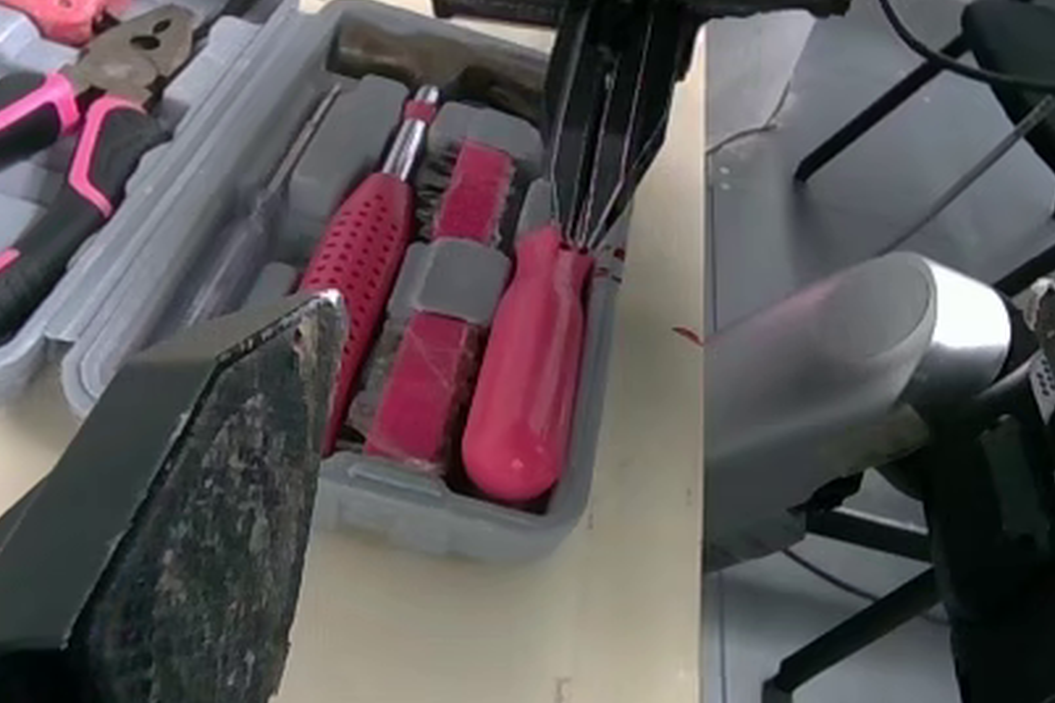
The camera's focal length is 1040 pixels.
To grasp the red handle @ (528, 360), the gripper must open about 2.3 centimetres.
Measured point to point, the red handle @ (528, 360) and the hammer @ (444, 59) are 13.6 centimetres apart.
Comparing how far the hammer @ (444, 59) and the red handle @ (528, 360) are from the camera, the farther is the hammer.
